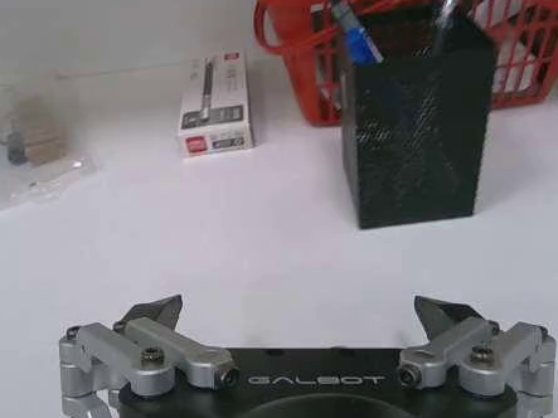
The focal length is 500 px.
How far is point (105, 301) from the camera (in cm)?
28.8
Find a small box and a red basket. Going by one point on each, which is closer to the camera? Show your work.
Small box: at (214, 112), depth ≈ 39.7 cm
Red basket: at (530, 3), depth ≈ 31.5 cm
Compare the depths: 31.5 < 39.7
Closer to the camera: red basket
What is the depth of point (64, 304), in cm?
29.0
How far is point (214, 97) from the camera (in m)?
0.418
